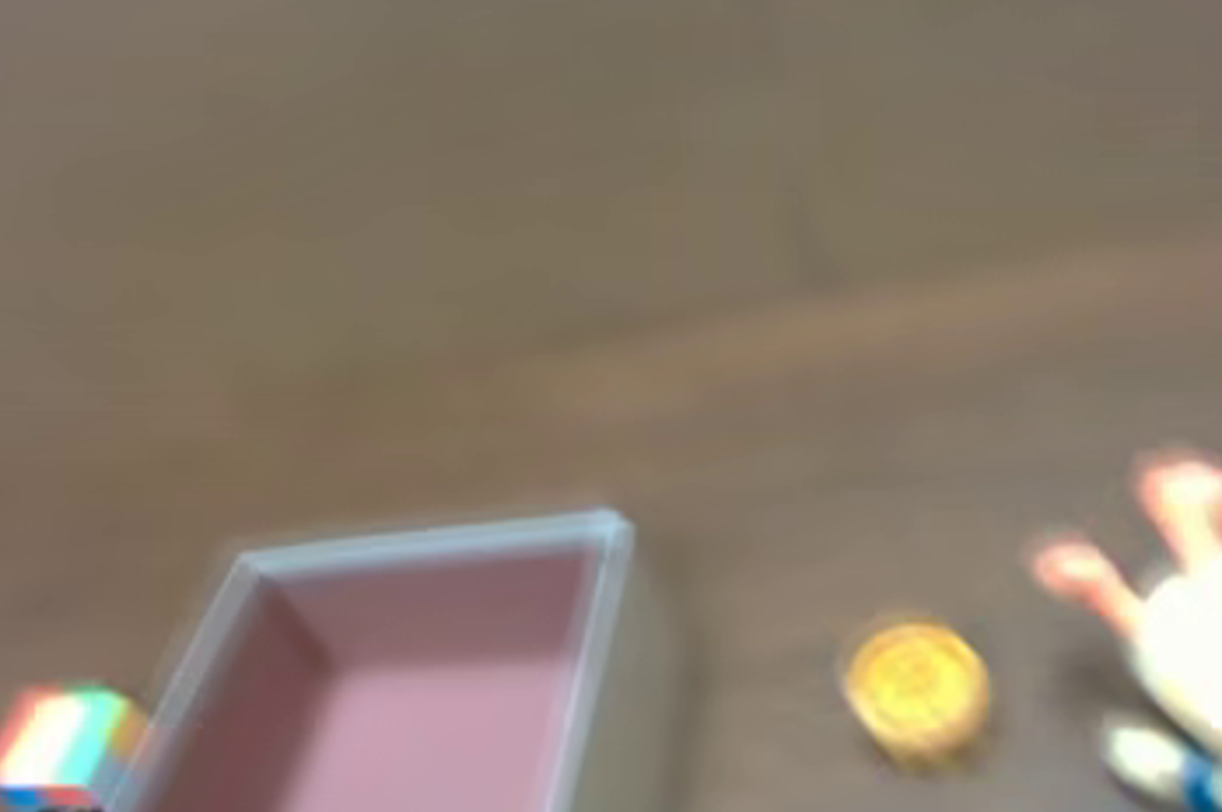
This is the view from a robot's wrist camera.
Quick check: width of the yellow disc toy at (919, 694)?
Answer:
5.5 centimetres
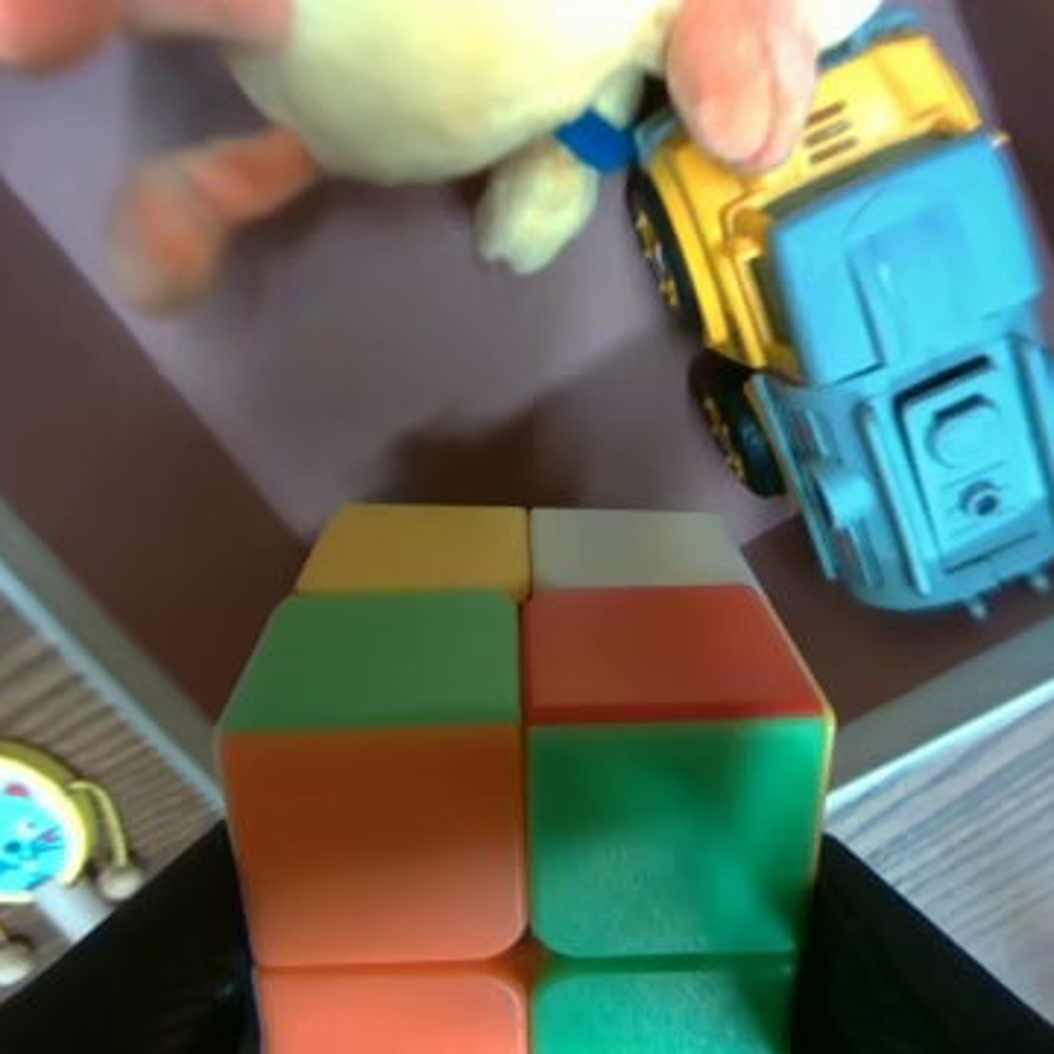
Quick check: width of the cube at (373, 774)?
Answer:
2.3 centimetres
